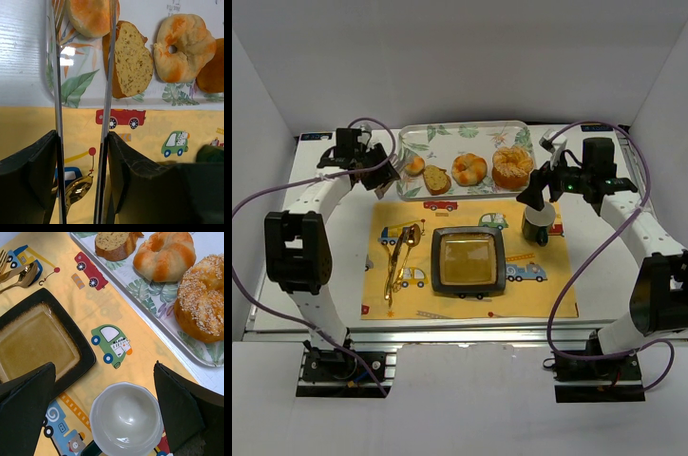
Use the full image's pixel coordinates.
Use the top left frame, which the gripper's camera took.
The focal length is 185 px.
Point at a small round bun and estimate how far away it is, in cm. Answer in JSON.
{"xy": [91, 16], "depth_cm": 20.6}
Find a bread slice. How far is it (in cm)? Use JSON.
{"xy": [130, 61], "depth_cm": 25.8}
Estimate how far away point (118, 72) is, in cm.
25.3
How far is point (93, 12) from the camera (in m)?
0.205
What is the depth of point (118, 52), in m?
0.246
